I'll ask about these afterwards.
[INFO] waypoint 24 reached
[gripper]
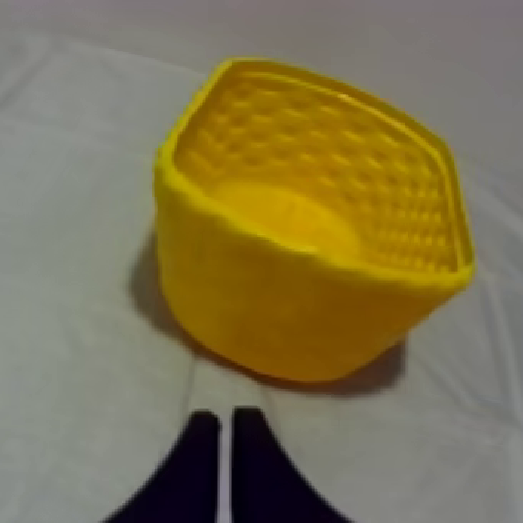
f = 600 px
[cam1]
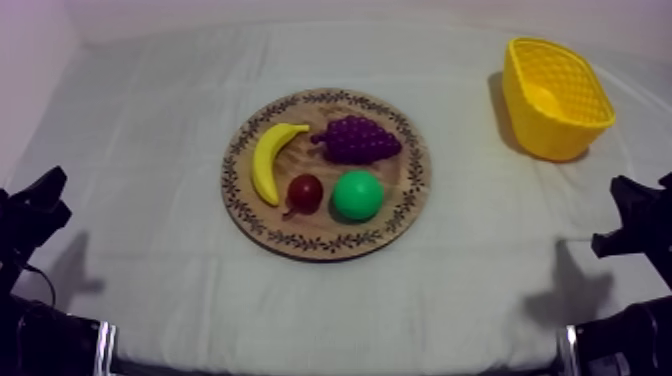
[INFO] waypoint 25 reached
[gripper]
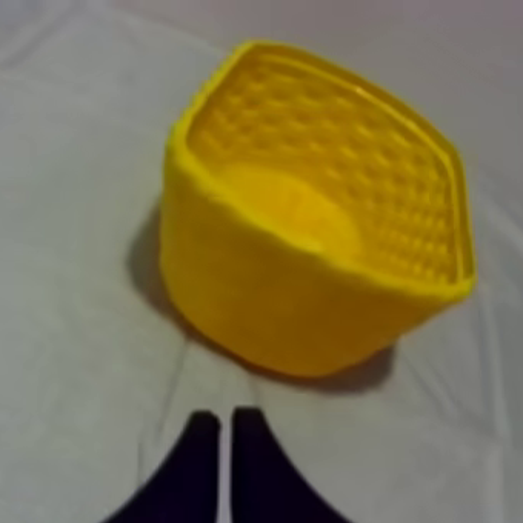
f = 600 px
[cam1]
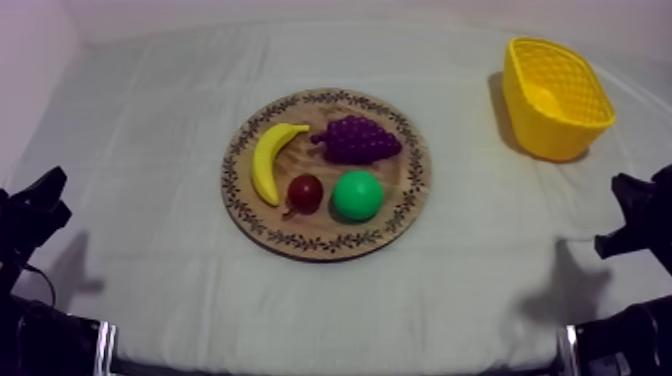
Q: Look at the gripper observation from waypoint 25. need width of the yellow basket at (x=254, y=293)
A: 15.9 centimeters
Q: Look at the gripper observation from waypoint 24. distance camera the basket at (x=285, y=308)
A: 29.3 centimeters
